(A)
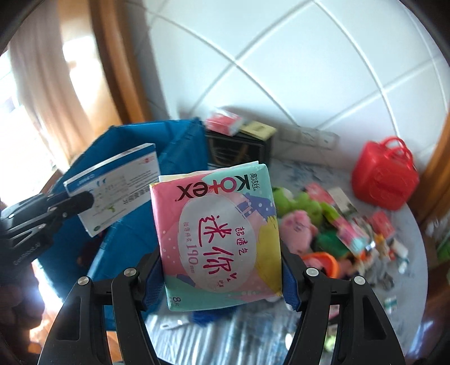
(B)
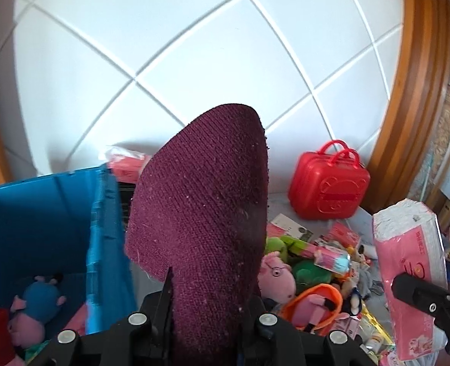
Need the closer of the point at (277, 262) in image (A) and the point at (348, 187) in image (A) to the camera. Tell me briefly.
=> The point at (277, 262) in image (A).
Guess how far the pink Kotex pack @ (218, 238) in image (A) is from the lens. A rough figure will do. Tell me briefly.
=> That's 4 in.
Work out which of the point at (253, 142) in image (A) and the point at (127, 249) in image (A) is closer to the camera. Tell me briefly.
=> The point at (127, 249) in image (A), it seems.
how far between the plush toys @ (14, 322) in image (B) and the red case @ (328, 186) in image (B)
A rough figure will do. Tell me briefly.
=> It comes to 37 in.
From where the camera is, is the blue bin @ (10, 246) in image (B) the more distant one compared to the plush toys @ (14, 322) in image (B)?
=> Yes
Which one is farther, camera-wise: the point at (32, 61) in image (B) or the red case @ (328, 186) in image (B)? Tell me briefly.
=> the red case @ (328, 186) in image (B)
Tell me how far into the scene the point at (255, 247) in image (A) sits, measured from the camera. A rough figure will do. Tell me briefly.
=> Approximately 4 in.
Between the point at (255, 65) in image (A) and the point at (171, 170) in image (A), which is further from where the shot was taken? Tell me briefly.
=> The point at (255, 65) in image (A), by depth.
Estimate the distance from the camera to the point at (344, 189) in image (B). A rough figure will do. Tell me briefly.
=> Roughly 29 in from the viewpoint.
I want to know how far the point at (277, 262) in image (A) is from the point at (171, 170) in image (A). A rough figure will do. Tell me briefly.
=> ~13 in
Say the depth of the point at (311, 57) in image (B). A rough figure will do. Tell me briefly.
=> About 26 in from the camera.
